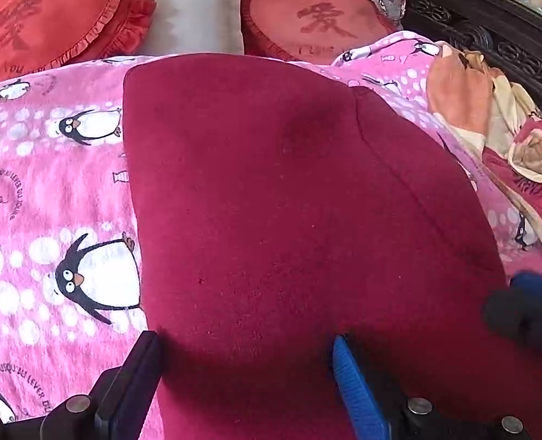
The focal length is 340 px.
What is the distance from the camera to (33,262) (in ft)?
0.512

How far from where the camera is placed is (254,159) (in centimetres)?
14.7

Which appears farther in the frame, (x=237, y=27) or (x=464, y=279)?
(x=237, y=27)

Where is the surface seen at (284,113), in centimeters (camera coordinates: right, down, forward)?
(0.7, -5.3, 16.2)

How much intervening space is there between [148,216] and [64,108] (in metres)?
0.175

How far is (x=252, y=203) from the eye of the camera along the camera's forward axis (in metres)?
0.137

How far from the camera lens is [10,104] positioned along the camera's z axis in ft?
0.701

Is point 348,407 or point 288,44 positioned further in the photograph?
point 288,44

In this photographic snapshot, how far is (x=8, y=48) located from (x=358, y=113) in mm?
601

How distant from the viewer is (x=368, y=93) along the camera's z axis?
0.646 ft

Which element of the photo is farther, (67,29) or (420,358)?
(67,29)

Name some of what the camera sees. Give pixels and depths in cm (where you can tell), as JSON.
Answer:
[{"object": "dark red fleece garment", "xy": [295, 258], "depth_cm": 12.8}, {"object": "crumpled orange-and-red patterned cloth", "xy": [541, 164]}, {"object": "dark carved wooden headboard", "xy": [497, 38], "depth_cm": 74.8}, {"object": "plain white square pillow", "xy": [195, 5], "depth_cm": 55.8}]

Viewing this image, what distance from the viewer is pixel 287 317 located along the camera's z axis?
11.7 centimetres

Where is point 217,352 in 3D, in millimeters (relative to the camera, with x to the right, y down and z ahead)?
(-18, 46, 110)

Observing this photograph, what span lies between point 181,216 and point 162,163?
0.102 ft

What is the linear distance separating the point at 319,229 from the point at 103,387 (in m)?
0.098

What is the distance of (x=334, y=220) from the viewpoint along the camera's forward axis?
13.8cm

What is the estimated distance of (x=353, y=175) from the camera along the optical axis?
151 mm
